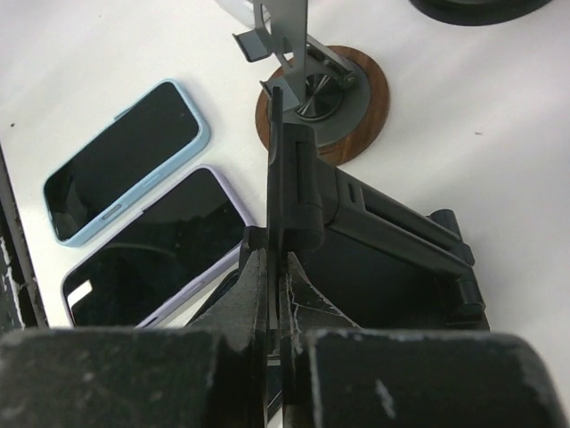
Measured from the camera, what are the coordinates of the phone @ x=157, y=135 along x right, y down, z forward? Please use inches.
(-3.7, -2.4, 11.7)
